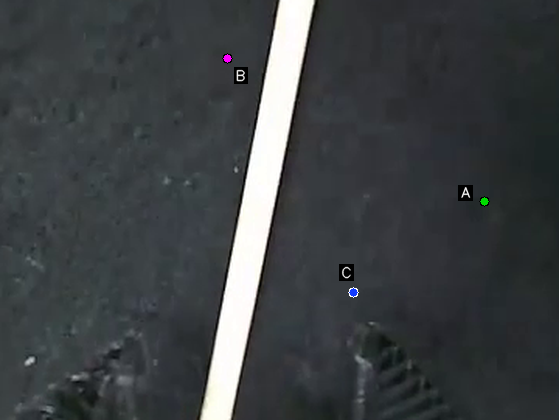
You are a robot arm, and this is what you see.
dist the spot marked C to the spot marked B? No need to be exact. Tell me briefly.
About 5 centimetres apart.
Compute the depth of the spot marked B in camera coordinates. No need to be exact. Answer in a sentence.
I'd estimate 13 centimetres.
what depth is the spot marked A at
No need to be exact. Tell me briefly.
Somewhere near 14 centimetres.
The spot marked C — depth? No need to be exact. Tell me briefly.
14 centimetres from the camera.
